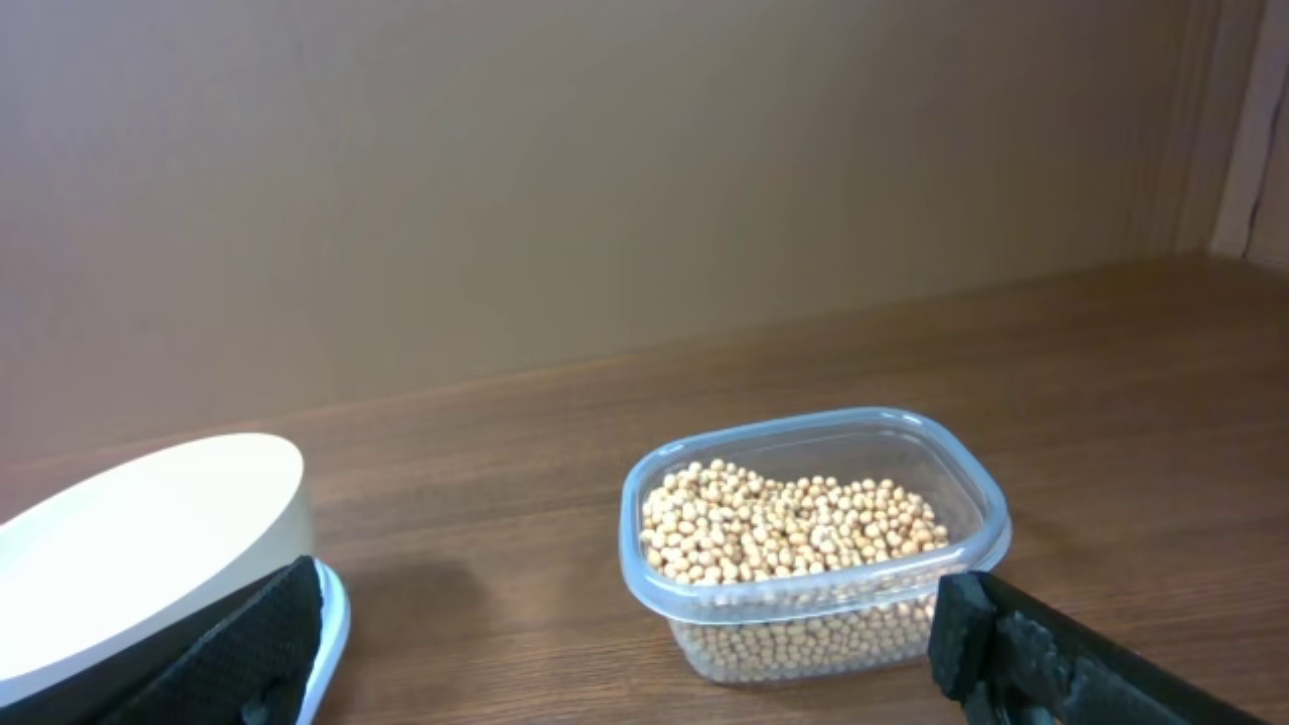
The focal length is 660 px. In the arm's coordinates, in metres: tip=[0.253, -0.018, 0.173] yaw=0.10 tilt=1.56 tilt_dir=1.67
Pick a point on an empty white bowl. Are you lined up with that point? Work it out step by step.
Empty white bowl: pixel (141, 554)
Spot straight below the gripper: below the image
Gap right in the image ≈ -0.309 m
Gap up in the image ≈ 0.210 m
Image right, in the arm's axes = (cos(yaw), sin(yaw)) = (cos(0.10), sin(0.10)) = (0.995, 0.100)
Image up, in the arm's axes = (-sin(yaw), cos(yaw)) = (-0.100, 0.995)
Move = gap right × image right + gap up × image up = -0.309 × (0.995, 0.100) + 0.210 × (-0.100, 0.995) = (-0.328, 0.178) m
Target = tip + move = (0.253, -0.018) + (-0.328, 0.178) = (-0.075, 0.160) m
Length of the move = √((-0.328)² + 0.178²) = 0.373 m
Lined up (within 0.02 m)? 0.373 ≥ 0.02, so no
